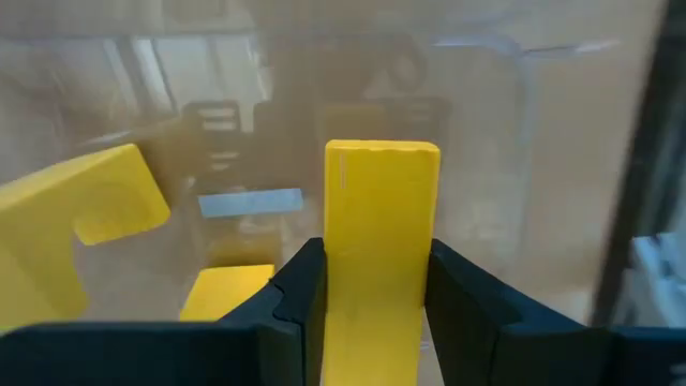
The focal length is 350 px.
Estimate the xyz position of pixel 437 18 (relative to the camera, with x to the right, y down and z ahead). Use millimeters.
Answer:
(39, -76, 148)

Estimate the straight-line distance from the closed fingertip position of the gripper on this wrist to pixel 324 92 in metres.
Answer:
0.077

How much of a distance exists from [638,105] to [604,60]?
0.033m

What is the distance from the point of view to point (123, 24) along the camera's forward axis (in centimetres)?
12.9

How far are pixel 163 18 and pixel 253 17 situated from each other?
0.034 meters

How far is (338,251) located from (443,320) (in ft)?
0.102

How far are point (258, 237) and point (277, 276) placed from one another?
0.089 metres

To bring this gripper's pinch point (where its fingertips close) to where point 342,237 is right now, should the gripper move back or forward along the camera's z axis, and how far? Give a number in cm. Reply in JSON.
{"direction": "back", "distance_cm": 1.9}

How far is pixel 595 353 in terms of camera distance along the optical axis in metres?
0.040

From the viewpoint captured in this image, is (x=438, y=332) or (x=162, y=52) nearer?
(x=438, y=332)

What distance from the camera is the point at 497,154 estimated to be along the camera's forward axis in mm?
174

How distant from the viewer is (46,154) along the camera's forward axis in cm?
13.6

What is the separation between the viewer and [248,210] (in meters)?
0.158

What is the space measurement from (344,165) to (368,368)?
0.061 m

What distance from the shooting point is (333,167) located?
8.7 centimetres

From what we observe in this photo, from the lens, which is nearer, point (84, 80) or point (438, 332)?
point (438, 332)

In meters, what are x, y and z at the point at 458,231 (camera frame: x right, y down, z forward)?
(0.060, 0.019, 0.184)

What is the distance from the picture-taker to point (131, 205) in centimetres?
13.5

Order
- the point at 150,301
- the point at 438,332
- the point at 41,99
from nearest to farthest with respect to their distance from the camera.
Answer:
the point at 438,332
the point at 41,99
the point at 150,301

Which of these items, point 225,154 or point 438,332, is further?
point 225,154

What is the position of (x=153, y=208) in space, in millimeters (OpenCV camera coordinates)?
(-80, 5, 143)

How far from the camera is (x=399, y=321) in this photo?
9.7 centimetres

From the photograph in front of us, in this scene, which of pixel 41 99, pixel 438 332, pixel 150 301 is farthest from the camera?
pixel 150 301

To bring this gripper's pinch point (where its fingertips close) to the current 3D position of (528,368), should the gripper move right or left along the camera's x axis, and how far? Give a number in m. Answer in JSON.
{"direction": "right", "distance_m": 0.018}

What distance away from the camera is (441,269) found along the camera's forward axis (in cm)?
8.5

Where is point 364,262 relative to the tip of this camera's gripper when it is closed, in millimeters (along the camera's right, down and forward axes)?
(-5, -2, -18)

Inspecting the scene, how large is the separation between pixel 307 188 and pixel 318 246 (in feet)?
0.220
